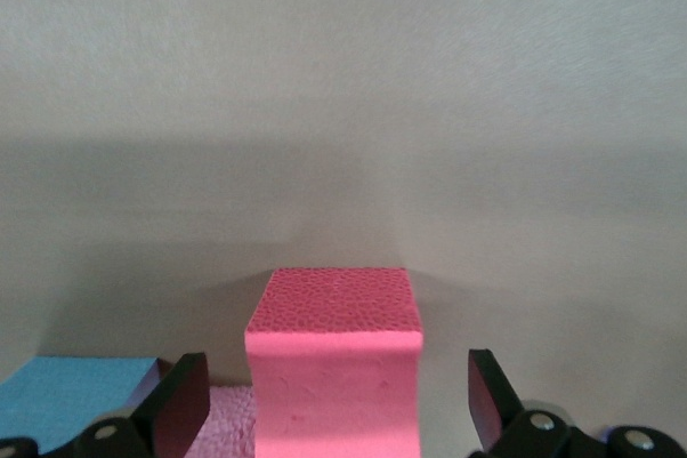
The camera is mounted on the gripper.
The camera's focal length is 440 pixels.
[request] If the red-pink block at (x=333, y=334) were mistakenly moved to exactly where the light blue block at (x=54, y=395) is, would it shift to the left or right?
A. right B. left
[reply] B
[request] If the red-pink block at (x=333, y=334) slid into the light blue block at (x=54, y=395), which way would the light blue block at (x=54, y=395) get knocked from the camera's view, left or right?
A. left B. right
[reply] A
